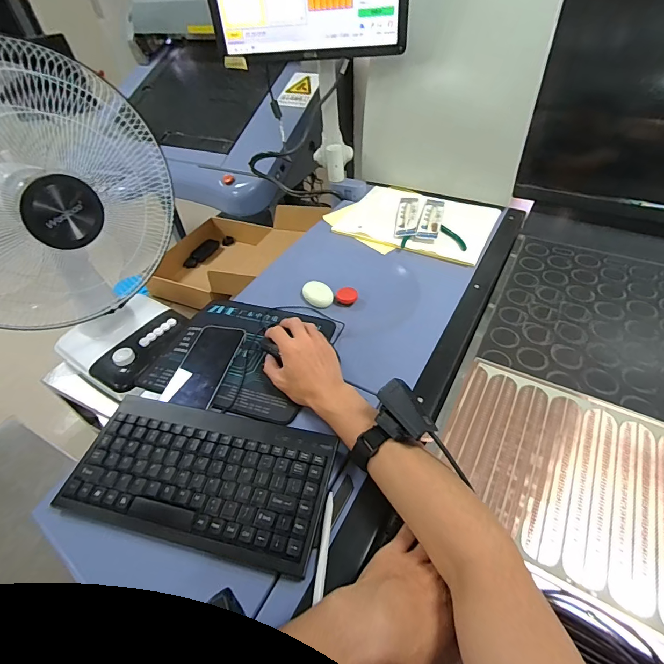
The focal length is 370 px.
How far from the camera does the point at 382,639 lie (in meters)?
0.266

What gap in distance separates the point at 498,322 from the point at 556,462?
0.239 m

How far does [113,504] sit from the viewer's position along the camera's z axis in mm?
404

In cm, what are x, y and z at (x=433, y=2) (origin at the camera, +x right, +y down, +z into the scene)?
(19.7, -64.1, 72.5)

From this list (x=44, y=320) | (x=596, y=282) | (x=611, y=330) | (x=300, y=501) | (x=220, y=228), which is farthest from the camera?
(x=220, y=228)

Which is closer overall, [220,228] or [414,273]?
[414,273]

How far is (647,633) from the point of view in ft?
1.055

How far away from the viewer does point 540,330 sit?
23.26 inches

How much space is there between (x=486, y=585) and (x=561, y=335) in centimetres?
43.2

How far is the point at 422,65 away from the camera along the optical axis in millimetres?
786

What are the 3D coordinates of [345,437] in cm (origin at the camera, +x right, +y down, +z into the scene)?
(1.6, 12.3, 43.5)

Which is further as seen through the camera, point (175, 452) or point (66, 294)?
point (66, 294)

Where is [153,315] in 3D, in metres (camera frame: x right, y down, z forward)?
(-0.495, -0.047, 1.031)

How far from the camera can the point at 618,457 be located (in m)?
0.437

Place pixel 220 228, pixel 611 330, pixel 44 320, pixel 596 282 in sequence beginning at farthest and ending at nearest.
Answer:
pixel 220 228 → pixel 44 320 → pixel 596 282 → pixel 611 330

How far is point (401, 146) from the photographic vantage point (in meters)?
0.887

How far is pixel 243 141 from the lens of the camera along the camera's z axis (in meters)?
1.567

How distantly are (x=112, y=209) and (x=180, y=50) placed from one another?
5.949ft

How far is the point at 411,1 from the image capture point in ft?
2.376

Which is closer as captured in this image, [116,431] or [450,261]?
[116,431]

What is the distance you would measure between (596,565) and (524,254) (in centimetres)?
55.3

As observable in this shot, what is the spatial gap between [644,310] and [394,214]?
0.501m

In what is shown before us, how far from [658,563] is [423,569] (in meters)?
0.237
